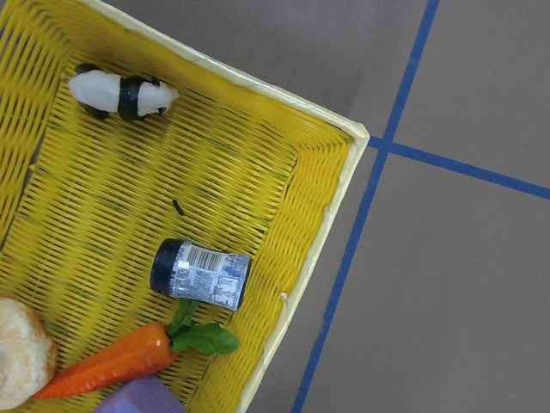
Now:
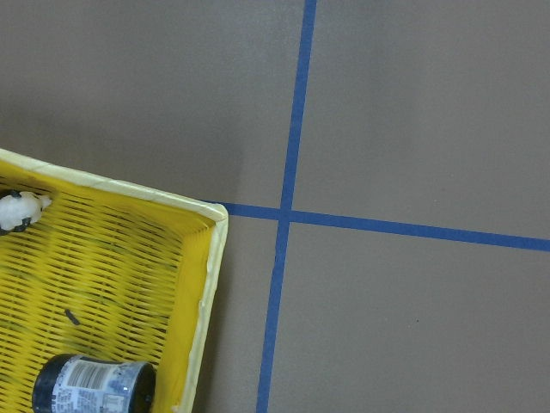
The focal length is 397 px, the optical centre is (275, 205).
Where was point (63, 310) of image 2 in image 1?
[170, 200]
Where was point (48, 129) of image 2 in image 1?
[175, 20]
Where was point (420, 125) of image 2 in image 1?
[521, 83]
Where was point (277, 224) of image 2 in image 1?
[376, 152]
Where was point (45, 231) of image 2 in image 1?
[163, 123]
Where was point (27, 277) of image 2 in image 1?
[139, 164]
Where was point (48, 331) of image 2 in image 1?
[153, 217]
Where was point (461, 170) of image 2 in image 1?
[544, 131]
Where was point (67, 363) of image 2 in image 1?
[182, 246]
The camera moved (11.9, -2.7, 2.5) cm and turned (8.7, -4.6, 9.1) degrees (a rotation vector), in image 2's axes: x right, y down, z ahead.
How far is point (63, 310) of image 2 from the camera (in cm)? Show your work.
Same point in image 1: (170, 200)
Lens distortion: small
Without the rotation = (170, 200) rotated by (-8.7, 4.6, -9.1) degrees = (208, 274)
Parallax in x = 208 − 63 = 145 px
Pixels from centre = 208 − 275 = -67 px
Depth = (focal length × move right − pixels from centre × move ahead) ÷ parallax = (397 × 11.9 − (-67) × 2.5) ÷ 145 = (4724.3 − (-167.5)) ÷ 145 = 4891.8 ÷ 145 = 33.7 cm
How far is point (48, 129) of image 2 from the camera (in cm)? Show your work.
Same point in image 1: (175, 20)
Lens distortion: small
Without the rotation = (175, 20) rotated by (-8.7, 4.6, -9.1) degrees = (191, 106)
Parallax in x = 191 − 48 = 143 px
Pixels from centre = 191 − 275 = -84 px
Depth = (focal length × move right − pixels from centre × move ahead) ÷ parallax = (397 × 11.9 − (-84) × 2.5) ÷ 143 = (4724.3 − (-210)) ÷ 143 = 4934.3 ÷ 143 = 34.5 cm
